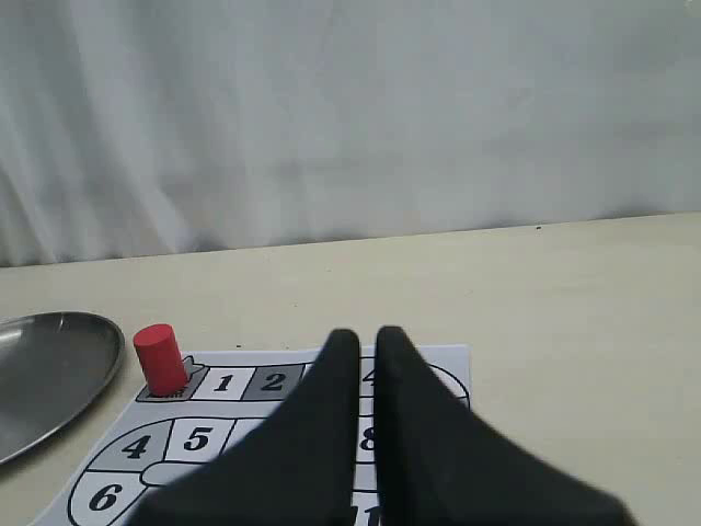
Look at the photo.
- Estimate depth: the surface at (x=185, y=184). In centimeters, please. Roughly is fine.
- approx. 75cm
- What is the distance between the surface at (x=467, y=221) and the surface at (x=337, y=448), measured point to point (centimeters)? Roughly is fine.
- approx. 69cm
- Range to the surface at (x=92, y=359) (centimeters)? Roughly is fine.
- approx. 54cm
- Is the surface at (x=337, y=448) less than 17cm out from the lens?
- yep
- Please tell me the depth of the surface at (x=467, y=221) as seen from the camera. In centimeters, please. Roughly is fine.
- approx. 74cm
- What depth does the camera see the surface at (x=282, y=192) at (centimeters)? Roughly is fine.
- approx. 75cm
